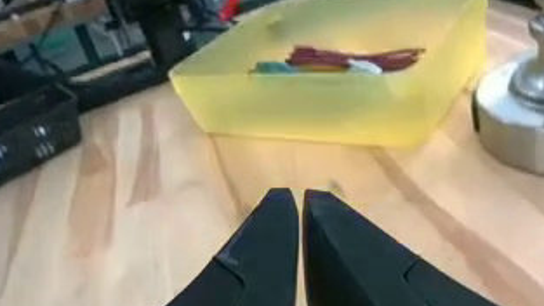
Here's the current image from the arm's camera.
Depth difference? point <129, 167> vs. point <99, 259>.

123 mm

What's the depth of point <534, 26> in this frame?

360 mm

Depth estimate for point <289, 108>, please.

469 mm

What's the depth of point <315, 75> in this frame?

429 mm

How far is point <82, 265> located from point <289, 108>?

202 mm

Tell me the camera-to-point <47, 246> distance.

465 mm

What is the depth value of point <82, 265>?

424 mm

